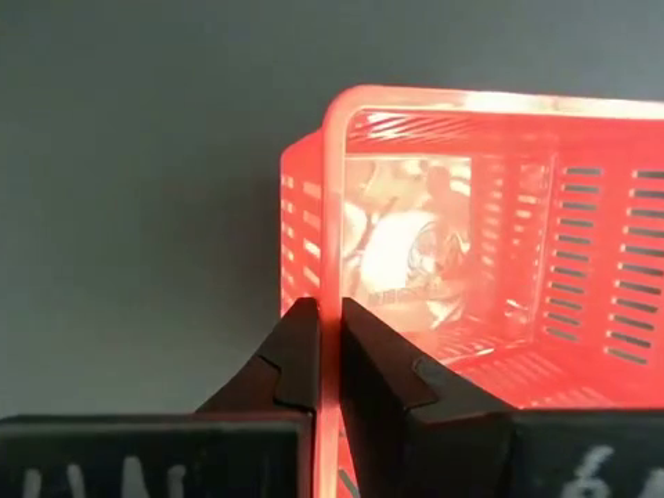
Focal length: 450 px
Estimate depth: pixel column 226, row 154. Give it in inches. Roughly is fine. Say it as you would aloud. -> seven inches
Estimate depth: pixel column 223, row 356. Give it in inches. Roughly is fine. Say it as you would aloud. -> seven inches
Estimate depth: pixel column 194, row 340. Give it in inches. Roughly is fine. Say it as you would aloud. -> seven inches
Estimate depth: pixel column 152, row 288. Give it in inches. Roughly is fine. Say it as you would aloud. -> seven inches
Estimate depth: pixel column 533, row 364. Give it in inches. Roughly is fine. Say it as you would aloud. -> eight inches
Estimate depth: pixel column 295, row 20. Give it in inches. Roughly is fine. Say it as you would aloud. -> seven inches
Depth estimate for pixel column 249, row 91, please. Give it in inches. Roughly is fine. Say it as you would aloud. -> seven inches
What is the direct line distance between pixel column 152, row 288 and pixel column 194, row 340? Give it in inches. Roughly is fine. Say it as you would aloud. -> one inch
